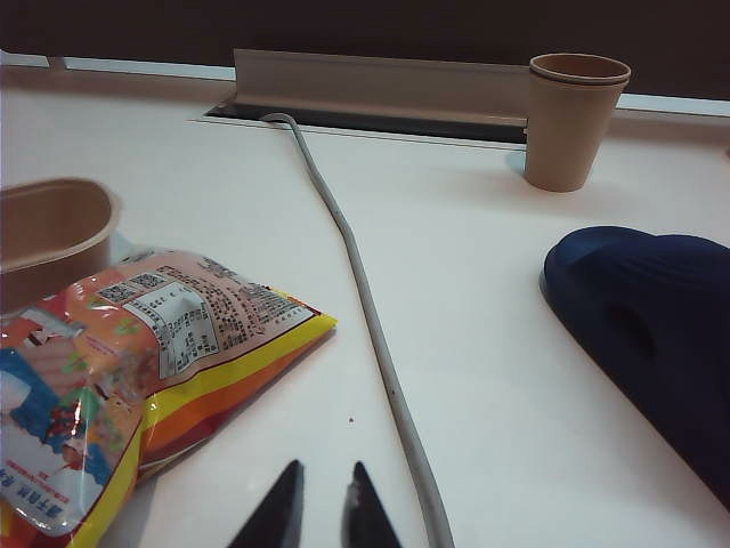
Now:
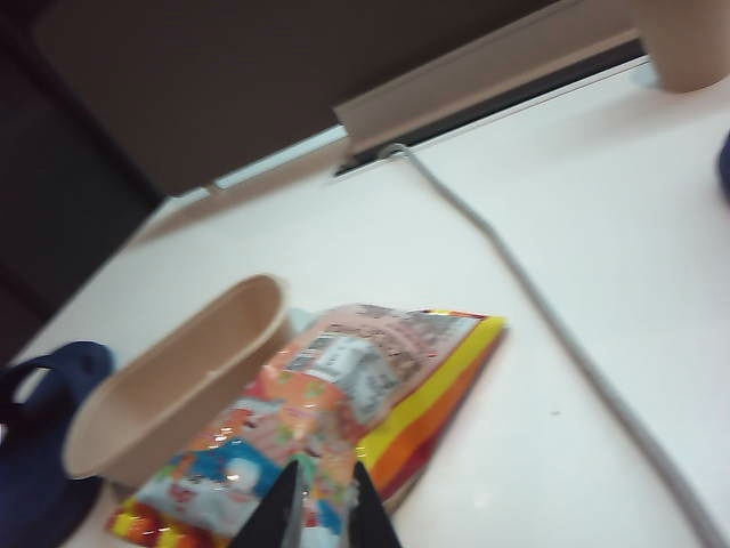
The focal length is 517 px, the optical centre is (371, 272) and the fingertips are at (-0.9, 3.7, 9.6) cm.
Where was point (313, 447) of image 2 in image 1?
[104, 386]
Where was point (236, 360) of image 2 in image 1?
[32, 262]
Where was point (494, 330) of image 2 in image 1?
[323, 328]
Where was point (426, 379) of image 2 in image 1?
[244, 353]
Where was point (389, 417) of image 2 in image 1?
[193, 379]
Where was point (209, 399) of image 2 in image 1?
out of view
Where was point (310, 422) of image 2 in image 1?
[111, 360]
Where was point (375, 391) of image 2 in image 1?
[190, 349]
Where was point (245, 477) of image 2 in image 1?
[7, 396]
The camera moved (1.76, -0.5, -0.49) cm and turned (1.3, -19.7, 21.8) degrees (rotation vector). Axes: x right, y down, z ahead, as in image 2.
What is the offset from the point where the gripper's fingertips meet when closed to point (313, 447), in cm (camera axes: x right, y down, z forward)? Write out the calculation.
Same point in image 1: (104, 386)
Lens distortion: small
With the camera's turn undone = (104, 386) rotated by (-1.3, 19.7, -21.8) degrees = (353, 439)
Shift in x = 353 - 313 = 40 px
Pixels from centre = 353 - 371 = -18 px
Depth = (focal length × move right - pixels from centre × move ahead) / shift = (517 × 1.76 - (-18) × (-0.49)) / 40 = (909.92 - 8.82) / 40 = 901.1 / 40 = 22.5 cm
Right of the camera = (x - centre x) × depth / focal length = (313 - 371) × 22.5 / 517 = -2.5 cm
Down from the camera = (y - centre y) × depth / focal length = (447 - 272) × 22.5 / 517 = 7.6 cm
From the fingertips = (right, down, depth) - fingertips = (-2.5, 7.6, 22.5) - (-0.9, 3.7, 9.6) = (-1.6, 3.9, 12.9) cm
Is that point where the fingertips would close? no
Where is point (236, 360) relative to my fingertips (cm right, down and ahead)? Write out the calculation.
Same point in image 1: (32, 262)
Lens distortion: small, but the shift is too small to rely on once the turn is undone
Depth ≈ 34.0 cm
Right of the camera = (x - centre x) × depth / focal length = (236 - 371) × 34.0 / 517 = -8.9 cm
Down from the camera = (y - centre y) × depth / focal length = (360 - 272) × 34.0 / 517 = 5.8 cm
From the fingertips = (right, down, depth) - fingertips = (-8.9, 5.8, 34.0) - (-0.9, 3.7, 9.6) = (-8.0, 2.1, 24.4) cm
Is that point where the fingertips would close? no
